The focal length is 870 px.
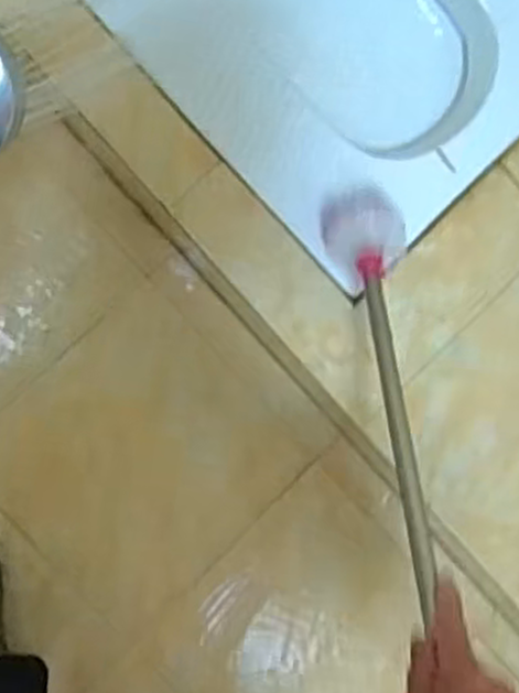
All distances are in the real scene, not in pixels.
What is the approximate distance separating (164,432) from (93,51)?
44.1 cm

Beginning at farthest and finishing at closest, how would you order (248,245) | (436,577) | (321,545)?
(321,545), (248,245), (436,577)

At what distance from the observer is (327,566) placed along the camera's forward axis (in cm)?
110.7

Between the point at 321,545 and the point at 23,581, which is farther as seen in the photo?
the point at 321,545

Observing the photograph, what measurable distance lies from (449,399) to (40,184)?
19.78 inches

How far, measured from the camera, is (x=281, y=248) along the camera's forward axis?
2.874 ft

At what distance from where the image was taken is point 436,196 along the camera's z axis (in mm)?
911

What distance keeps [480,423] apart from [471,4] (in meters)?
0.446

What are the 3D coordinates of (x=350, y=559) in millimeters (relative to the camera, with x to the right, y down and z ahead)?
(109, 255, 1112)

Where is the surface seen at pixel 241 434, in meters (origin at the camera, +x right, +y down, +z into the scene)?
(-0.022, 0.101, 1.036)

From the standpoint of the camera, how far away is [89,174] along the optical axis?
0.956m

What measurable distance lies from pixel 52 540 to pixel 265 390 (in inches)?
11.67

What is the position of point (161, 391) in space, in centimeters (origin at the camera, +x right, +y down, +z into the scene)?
(-11.4, 5.1, 101.7)

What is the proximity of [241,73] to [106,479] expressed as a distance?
47.8 centimetres

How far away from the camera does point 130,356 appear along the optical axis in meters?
1.005

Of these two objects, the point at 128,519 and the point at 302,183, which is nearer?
the point at 302,183

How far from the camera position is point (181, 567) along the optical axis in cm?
103.4

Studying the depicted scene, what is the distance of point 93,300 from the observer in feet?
3.260

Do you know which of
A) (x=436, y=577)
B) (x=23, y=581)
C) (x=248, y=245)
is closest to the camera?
(x=436, y=577)

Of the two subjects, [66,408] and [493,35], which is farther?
[66,408]

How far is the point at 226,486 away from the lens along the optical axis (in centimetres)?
103.7

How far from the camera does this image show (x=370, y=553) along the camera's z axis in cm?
111.0

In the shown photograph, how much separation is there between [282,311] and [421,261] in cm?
15.9
